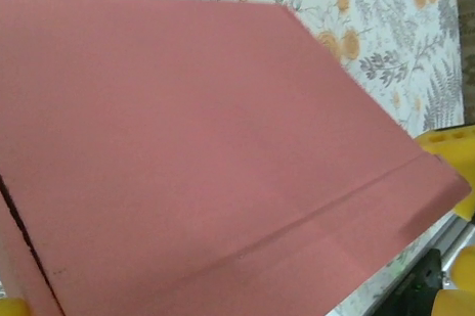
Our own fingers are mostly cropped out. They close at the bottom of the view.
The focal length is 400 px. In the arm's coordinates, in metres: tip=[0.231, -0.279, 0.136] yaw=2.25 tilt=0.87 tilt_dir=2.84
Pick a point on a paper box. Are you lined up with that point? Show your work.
Paper box: at (184, 182)
Where the gripper would land if lowered straight down: (192, 299)
Offset right in the picture ~ 0.015 m
Offset up in the picture ~ 0.029 m
Picture right, in the arm's axes = (cos(yaw), sin(yaw)) = (cos(2.25), sin(2.25)) = (-0.628, 0.778)
Picture up, in the arm's axes = (-sin(yaw), cos(yaw)) = (-0.778, -0.628)
Move = offset right * picture right + offset up * picture up = 0.015 * (-0.628, 0.778) + 0.029 * (-0.778, -0.628) = (-0.032, -0.007) m
New position = tip + move = (0.231, -0.279) + (-0.032, -0.007) = (0.199, -0.286) m
Length of the move = sqrt((-0.032)**2 + (-0.007)**2) = 0.033 m
Lined up (within 0.02 m)? 0.033 >= 0.02, so no
